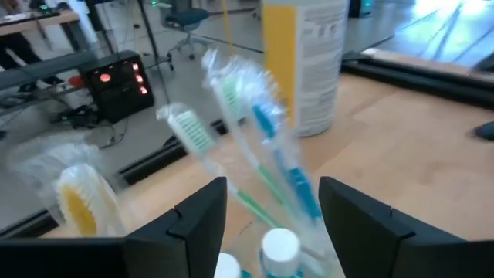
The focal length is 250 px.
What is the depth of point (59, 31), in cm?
206.6
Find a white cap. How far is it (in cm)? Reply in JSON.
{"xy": [282, 247], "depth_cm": 14.7}
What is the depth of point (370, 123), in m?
0.397
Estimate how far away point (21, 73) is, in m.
1.850
